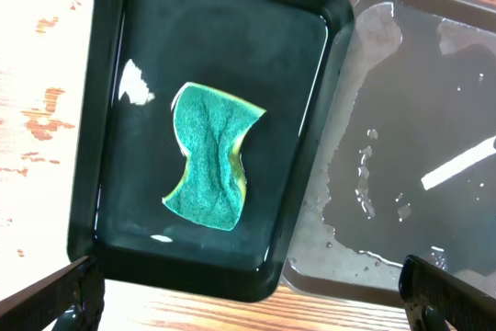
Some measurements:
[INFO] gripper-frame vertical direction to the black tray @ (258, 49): up
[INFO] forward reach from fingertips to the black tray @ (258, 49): 20.3 cm
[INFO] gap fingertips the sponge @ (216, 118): 16.2 cm
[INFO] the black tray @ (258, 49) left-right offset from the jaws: right: 0.6 cm
